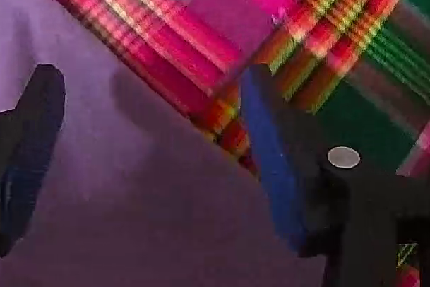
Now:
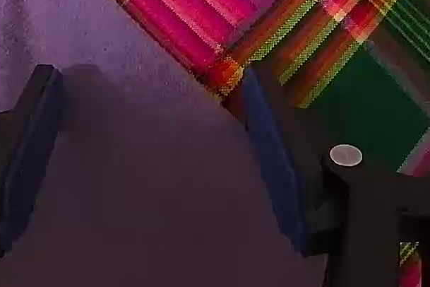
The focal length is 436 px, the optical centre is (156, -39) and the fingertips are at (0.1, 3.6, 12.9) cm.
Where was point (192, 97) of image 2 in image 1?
[187, 136]
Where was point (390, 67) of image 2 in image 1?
[373, 97]
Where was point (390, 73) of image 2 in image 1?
[374, 102]
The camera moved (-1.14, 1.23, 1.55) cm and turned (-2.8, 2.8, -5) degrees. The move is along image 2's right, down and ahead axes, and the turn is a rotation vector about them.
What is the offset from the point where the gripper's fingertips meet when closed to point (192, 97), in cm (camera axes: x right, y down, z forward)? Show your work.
In image 1: (187, 136)
Lens distortion: large, but it has little effect on this depth
With the camera's turn undone = (187, 136) rotated by (2.8, -2.8, 5) degrees = (151, 113)
Parallax in x = 151 - 192 = -41 px
Pixels from centre = 151 - 156 = -5 px
Depth = (focal length * move right - pixels from centre * move ahead) / parallax = (436 * (-1.14) - (-5) * 1.55) / (-41) = (-497.04 - (-7.75)) / (-41) = -489.29 / (-41) = 11.9 cm
Right of the camera = (x - centre x) * depth / focal length = (192 - 156) * 11.9 / 436 = 1.0 cm
Down from the camera = (y - centre y) * depth / focal length = (97 - (-39)) * 11.9 / 436 = 3.7 cm
Offset = (right, down, depth) - fingertips = (1.0, 3.7, 11.9) - (0.1, 3.6, 12.9) = (0.9, 0.1, -1.0) cm
Between the fingers? yes
